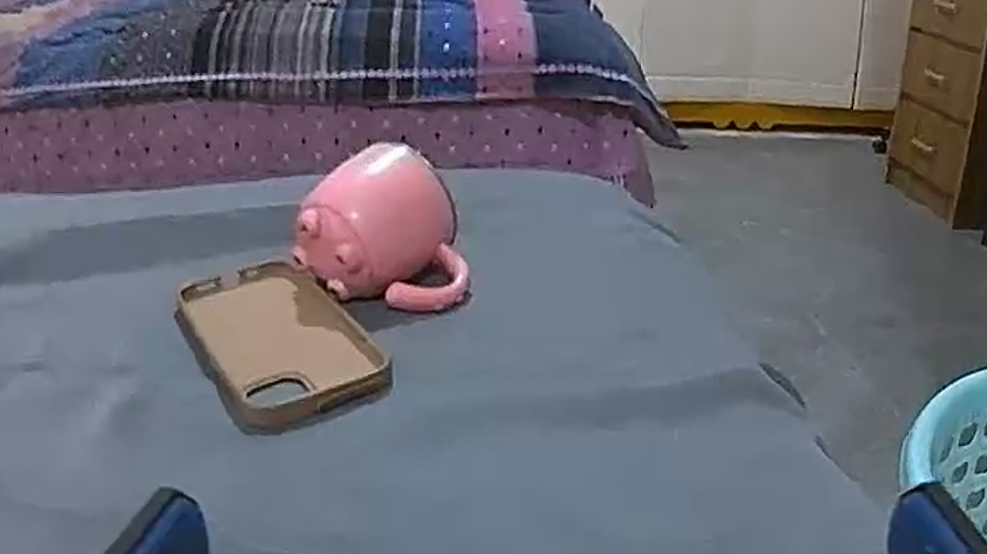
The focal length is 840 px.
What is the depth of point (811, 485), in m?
0.324
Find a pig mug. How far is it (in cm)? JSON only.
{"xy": [380, 212], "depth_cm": 44.4}
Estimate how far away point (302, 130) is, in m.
1.203
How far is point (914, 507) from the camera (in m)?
0.099
